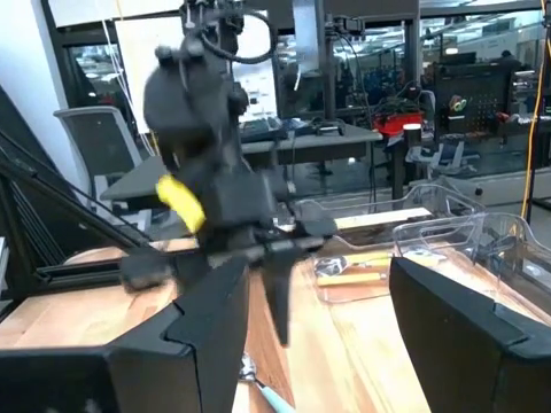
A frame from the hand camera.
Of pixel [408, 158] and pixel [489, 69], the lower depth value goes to pixel [489, 69].
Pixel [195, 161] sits 1 ft from the camera.
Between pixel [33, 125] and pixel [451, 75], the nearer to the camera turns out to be pixel [451, 75].
